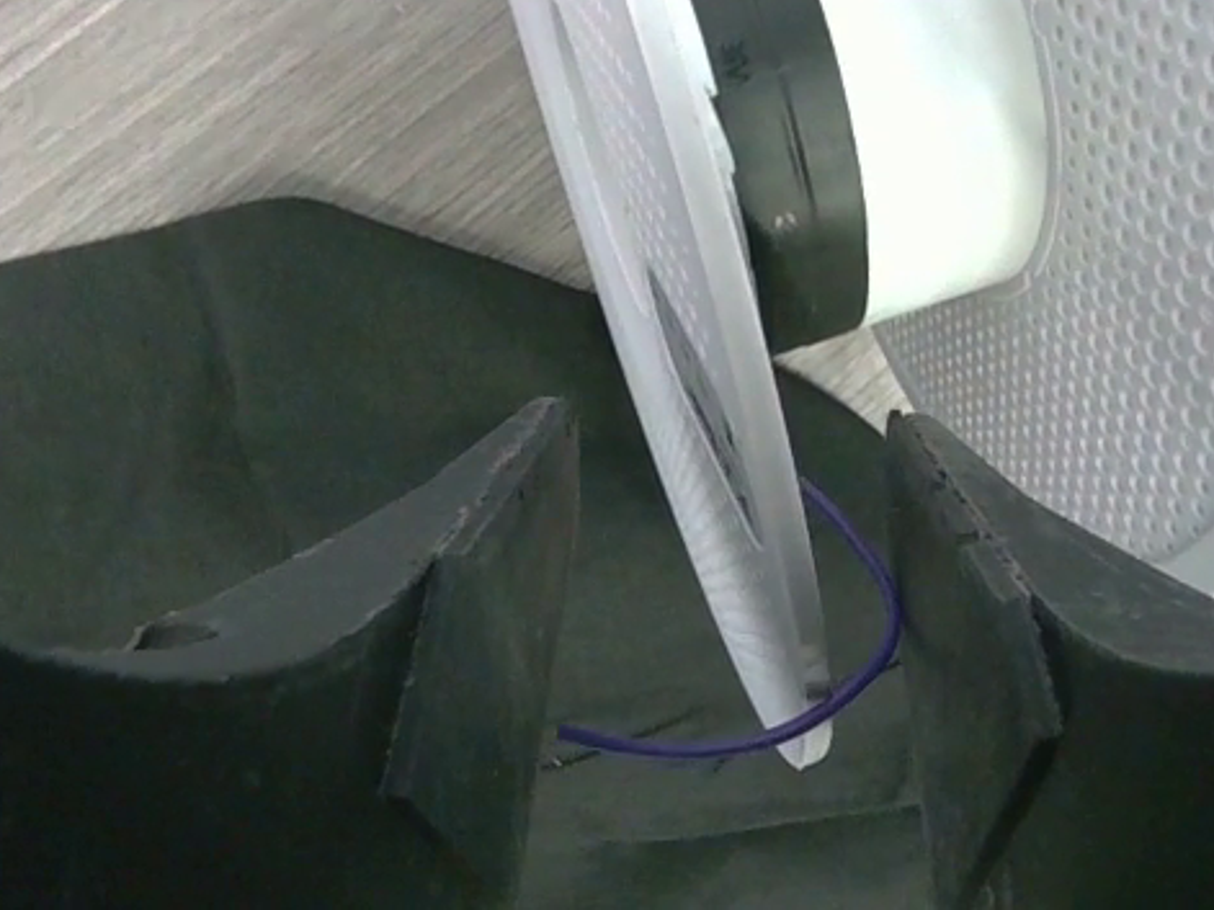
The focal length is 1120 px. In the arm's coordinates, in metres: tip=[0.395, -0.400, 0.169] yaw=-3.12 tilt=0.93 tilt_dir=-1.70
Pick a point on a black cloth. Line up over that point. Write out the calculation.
Black cloth: pixel (42, 439)
Going straight down, the gripper lands at: (725, 431)
Offset right in the picture ≈ -0.138 m
Offset up in the picture ≈ -0.010 m
Picture right, in the arm's axes = (cos(yaw), sin(yaw)) = (cos(-3.12), sin(-3.12)) = (-1.000, -0.022)
Picture up, in the arm's axes = (-sin(yaw), cos(yaw)) = (0.022, -1.000)
Move = offset right × picture right + offset up × picture up = -0.138 × (-1.000, -0.022) + (-0.010) × (0.022, -1.000) = (0.138, 0.013) m
Goal = tip + move = (0.395, -0.400) + (0.138, 0.013) = (0.533, -0.387) m
Distance to move = √(0.138² + 0.013²) = 0.139 m
Lined up to begin with (within 0.02 m)? 0.139 ≥ 0.02, so no
